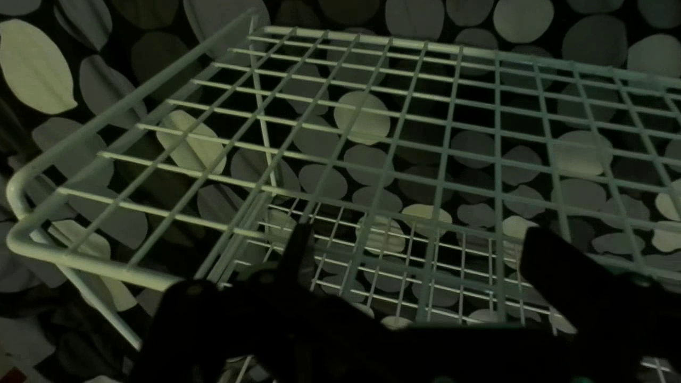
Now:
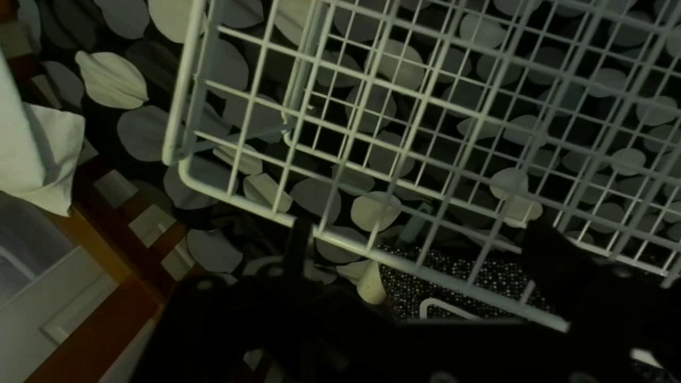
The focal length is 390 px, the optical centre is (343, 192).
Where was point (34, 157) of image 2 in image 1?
out of view
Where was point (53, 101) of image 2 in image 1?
out of view
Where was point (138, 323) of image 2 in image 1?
out of view
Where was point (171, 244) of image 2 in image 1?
out of view
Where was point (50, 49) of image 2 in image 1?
out of view
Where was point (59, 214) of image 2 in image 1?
out of view
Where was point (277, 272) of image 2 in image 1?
on the gripper
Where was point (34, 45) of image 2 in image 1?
out of view
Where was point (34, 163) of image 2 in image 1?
out of view
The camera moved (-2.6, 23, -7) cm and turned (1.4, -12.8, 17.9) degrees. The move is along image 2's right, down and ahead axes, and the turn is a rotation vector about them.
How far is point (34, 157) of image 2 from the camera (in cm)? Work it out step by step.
In image 1: out of view, so can't triangulate
Depth by eye ≈ 59.1 cm
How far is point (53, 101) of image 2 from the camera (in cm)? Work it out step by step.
In image 1: out of view, so can't triangulate
Depth by eye ≈ 67.2 cm
